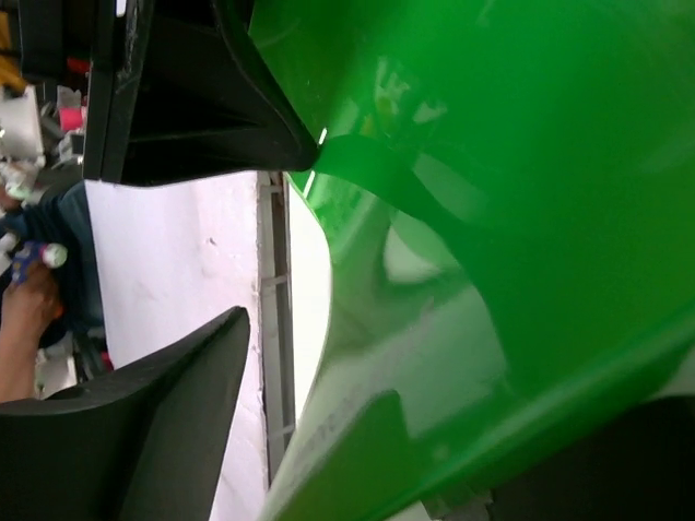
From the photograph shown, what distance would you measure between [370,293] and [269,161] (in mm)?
66

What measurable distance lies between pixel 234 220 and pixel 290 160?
90mm

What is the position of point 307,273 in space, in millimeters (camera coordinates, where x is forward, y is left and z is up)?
(202, 19, -6)

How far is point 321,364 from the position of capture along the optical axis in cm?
19.6

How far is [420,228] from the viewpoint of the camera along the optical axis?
0.457 ft

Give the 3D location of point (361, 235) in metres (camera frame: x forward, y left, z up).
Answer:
(0.165, -0.005, 0.010)

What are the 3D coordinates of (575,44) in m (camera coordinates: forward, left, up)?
(0.094, -0.050, 0.048)

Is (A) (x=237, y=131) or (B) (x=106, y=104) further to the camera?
(A) (x=237, y=131)

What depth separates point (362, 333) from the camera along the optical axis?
17.0 cm

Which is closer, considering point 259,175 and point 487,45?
point 487,45

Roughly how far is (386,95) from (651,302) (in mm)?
99

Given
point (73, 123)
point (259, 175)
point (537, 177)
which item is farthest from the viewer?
point (73, 123)

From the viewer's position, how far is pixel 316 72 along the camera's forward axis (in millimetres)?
176

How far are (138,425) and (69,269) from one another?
765mm

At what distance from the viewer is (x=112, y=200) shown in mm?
567

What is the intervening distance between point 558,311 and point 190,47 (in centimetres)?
12.0

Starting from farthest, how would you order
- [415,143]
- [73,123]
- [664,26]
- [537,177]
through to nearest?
[73,123], [415,143], [537,177], [664,26]

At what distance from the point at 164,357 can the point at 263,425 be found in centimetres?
17.4

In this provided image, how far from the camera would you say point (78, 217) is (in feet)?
2.301

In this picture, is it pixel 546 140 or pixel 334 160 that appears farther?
pixel 334 160

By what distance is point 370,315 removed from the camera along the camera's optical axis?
166 mm

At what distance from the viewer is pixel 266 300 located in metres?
0.236

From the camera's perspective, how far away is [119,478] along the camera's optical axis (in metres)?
0.066
